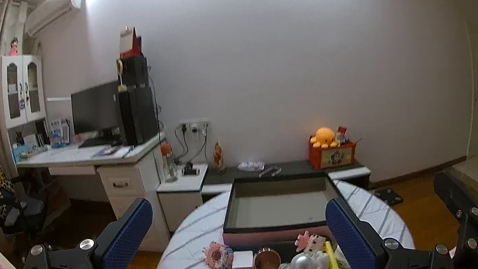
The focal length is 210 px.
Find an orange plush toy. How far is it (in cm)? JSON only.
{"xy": [324, 139], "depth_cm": 136.3}
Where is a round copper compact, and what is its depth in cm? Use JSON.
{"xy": [267, 262], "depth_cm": 30.7}
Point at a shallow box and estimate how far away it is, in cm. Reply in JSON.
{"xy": [267, 208], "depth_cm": 52.6}
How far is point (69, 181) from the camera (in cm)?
172.9
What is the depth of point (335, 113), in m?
1.513
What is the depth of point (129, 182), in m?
1.077
